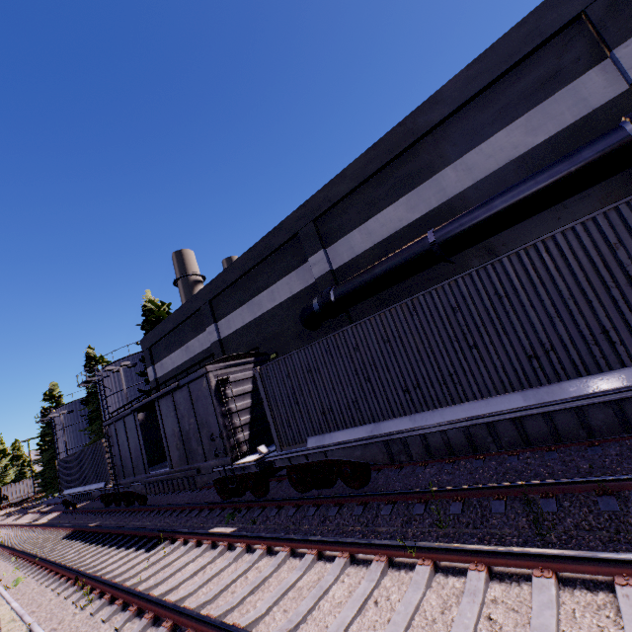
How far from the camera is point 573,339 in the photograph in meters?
5.24

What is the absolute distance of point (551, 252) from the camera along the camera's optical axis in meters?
5.38

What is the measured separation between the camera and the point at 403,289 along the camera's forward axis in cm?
1195

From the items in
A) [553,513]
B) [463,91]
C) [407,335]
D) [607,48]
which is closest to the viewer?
[553,513]

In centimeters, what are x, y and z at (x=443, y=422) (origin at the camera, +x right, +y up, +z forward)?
(258, -214, 636)

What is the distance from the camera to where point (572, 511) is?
4887mm

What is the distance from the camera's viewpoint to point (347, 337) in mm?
7980

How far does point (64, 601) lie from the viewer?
8008 mm

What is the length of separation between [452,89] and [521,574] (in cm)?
1261

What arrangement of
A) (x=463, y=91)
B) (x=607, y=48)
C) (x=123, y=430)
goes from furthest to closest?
1. (x=123, y=430)
2. (x=463, y=91)
3. (x=607, y=48)

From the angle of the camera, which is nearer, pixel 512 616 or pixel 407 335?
pixel 512 616

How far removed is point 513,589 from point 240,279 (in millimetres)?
16400

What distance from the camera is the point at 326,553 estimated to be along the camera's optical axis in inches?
237

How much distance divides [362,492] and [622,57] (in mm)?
12917

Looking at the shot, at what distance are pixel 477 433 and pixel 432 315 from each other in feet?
7.97

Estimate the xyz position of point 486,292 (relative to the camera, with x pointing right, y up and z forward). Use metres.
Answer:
(3.23, 0.44, 5.99)

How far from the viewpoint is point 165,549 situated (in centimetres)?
921

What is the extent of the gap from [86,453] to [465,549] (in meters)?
24.7

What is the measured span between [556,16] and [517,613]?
13383 mm

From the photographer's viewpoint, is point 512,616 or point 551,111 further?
point 551,111

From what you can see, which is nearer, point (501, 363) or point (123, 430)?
point (501, 363)

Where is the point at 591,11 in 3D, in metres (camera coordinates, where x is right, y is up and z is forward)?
(7.21, 7.99, 8.29)

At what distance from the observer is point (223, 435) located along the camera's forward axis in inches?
420
